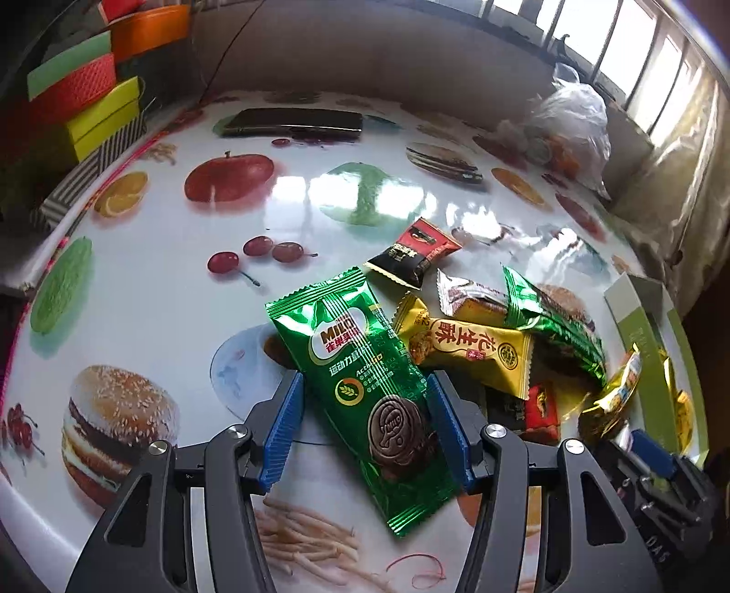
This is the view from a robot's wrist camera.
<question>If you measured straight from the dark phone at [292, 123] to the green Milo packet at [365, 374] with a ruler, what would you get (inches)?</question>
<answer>11.4 in</answer>
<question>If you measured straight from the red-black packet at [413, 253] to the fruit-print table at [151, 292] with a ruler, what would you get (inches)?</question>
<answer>6.5 in</answer>
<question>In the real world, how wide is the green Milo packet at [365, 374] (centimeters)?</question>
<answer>4.7 cm</answer>
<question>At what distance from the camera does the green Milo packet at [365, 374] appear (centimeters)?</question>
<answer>12.0 cm</answer>
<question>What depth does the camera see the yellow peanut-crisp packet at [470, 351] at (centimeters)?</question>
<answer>12.7 cm</answer>
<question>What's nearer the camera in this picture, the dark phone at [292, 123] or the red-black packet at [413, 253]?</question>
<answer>The red-black packet</answer>
